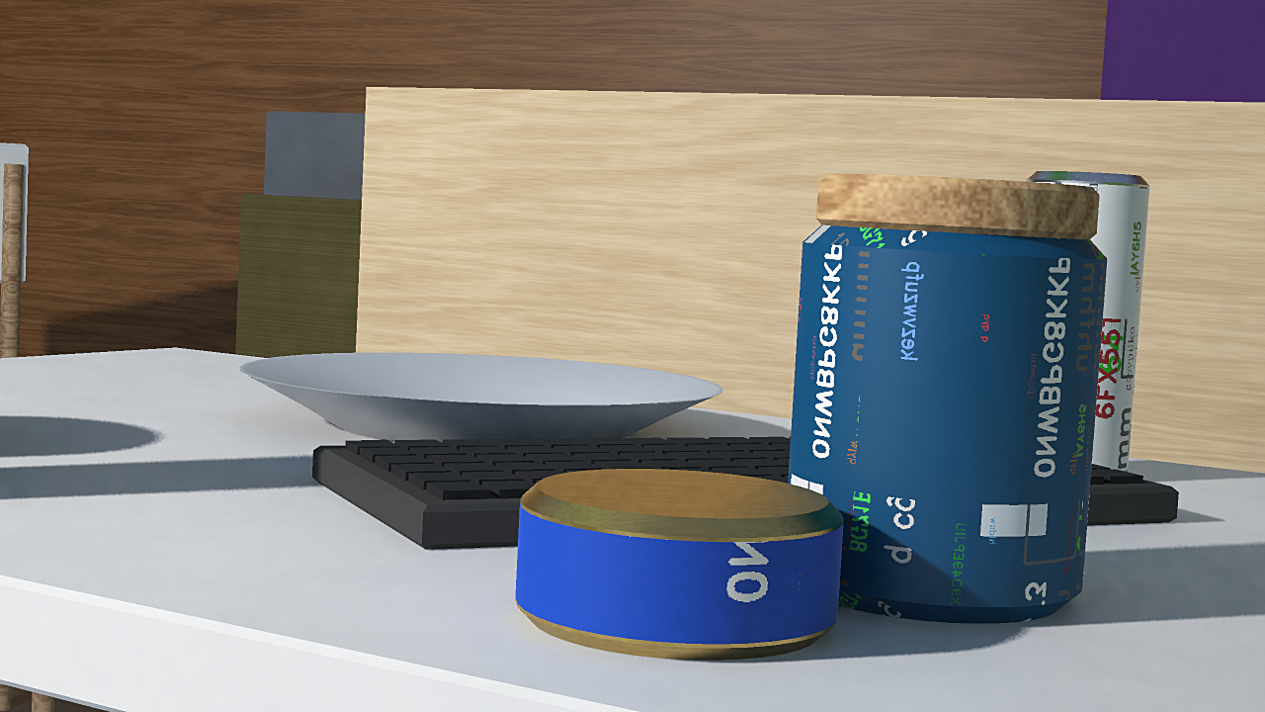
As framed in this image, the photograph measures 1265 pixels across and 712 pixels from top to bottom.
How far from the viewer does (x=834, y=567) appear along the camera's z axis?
1.478 feet

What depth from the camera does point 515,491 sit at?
1.855 ft

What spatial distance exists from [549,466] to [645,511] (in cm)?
19.5

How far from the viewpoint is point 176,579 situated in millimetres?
486

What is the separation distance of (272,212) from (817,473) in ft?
8.88

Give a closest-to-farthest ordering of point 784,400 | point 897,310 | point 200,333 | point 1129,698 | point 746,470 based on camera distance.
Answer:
point 1129,698 → point 897,310 → point 746,470 → point 784,400 → point 200,333

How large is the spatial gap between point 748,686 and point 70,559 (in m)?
0.21

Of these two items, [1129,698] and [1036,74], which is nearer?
[1129,698]

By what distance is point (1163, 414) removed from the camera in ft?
3.46

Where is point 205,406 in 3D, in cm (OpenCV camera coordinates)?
(-21.0, 2.5, 86.5)

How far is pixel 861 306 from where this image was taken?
0.48 metres

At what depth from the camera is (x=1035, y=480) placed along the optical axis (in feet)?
1.57

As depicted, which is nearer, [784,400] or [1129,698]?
[1129,698]

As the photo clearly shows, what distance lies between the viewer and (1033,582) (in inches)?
19.02

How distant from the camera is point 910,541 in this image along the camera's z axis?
18.85 inches

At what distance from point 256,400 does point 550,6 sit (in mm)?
2417

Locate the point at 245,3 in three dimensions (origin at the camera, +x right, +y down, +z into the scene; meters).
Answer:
(-0.749, -0.682, 3.415)
